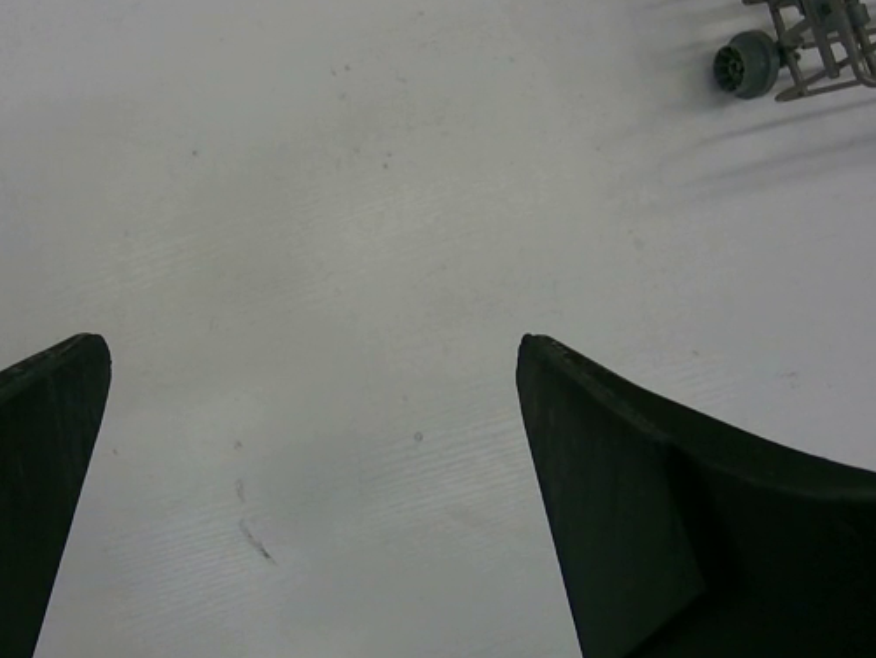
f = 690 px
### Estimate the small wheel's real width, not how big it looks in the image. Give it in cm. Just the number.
3

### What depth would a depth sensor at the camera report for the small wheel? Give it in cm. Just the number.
35

